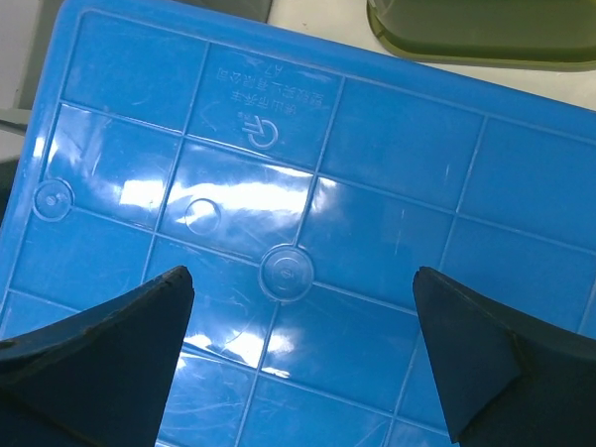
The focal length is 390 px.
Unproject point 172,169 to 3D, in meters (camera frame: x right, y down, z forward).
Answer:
(-0.066, -0.028, 0.204)

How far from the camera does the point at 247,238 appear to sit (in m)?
0.200

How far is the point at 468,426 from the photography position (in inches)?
3.93

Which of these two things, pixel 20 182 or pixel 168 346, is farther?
pixel 20 182

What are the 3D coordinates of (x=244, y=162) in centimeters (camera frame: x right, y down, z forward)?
(-2.7, -3.1, 20.0)

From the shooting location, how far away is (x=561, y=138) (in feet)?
0.599

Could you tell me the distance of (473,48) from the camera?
342 mm

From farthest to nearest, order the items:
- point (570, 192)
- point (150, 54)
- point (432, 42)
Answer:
point (432, 42), point (150, 54), point (570, 192)

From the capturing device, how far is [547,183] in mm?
184

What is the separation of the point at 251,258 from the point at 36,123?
5.58 inches

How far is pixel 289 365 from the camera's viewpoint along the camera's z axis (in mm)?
198

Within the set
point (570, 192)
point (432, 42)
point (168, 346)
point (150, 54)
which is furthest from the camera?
point (432, 42)

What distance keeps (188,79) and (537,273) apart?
0.202 m

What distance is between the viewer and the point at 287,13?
0.480 m

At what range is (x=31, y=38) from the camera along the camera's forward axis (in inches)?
25.25

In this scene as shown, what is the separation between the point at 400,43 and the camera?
38.6 cm

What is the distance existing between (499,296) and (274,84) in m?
0.155

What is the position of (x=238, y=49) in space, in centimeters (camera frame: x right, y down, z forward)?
(-3.0, -8.9, 19.9)

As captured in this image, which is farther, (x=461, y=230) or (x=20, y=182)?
(x=20, y=182)

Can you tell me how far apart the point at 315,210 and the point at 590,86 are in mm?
273

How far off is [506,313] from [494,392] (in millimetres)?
20

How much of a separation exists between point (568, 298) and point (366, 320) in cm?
9.9

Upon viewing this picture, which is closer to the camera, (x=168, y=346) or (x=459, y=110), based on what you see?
(x=168, y=346)
